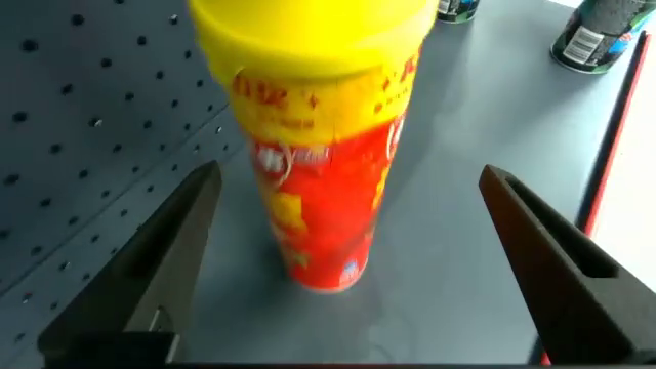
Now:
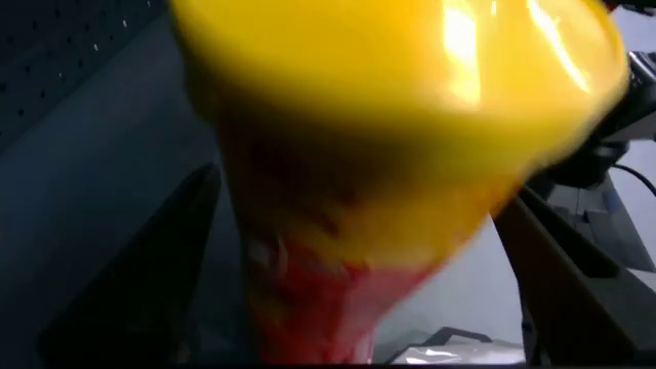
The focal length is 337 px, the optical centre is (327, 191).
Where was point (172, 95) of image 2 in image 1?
hidden
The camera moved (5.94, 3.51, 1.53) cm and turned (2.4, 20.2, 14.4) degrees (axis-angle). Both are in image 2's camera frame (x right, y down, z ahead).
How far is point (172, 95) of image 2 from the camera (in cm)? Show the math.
Same point in image 1: hidden, so can't triangulate
Estimated depth ≈ 32.5 cm
